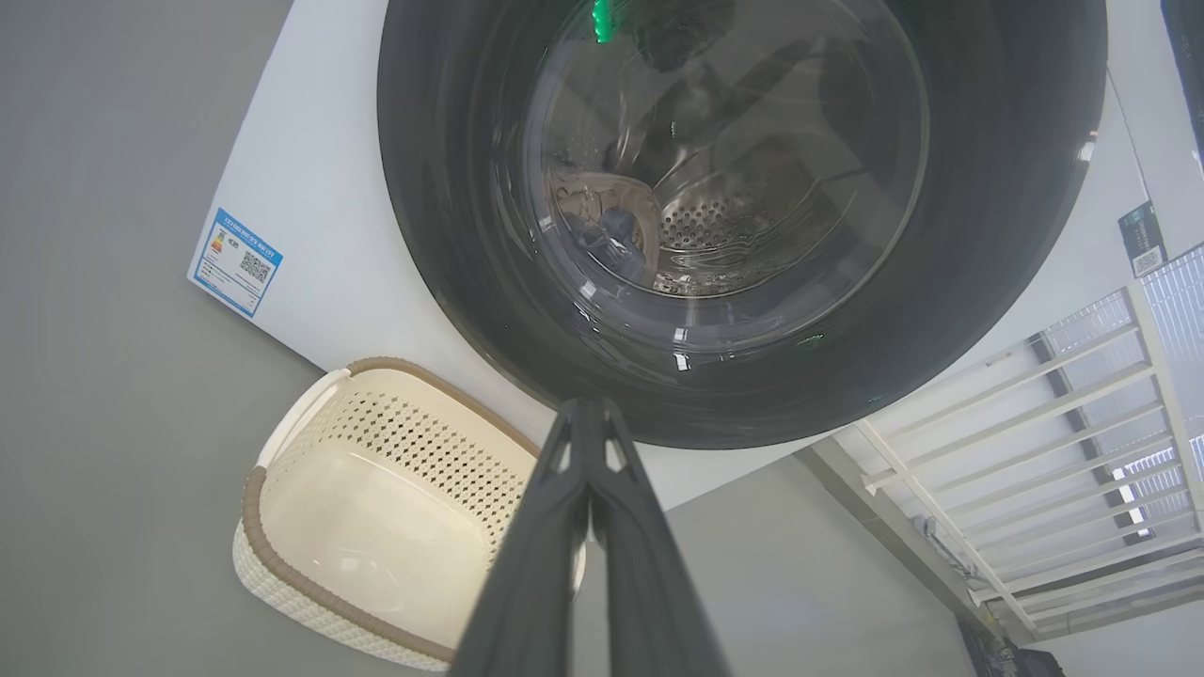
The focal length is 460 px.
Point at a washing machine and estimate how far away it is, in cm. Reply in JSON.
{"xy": [929, 181], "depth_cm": 31.0}
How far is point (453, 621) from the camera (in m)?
0.46
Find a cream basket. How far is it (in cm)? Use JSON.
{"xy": [390, 473], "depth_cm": 51.7}
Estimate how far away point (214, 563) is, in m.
0.36
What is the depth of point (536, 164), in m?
0.37
